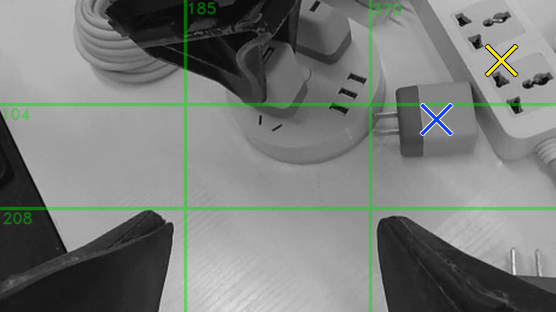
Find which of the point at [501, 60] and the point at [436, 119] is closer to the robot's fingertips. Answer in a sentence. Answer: Of the point at [501, 60] and the point at [436, 119], the fingers are closer to the point at [436, 119].
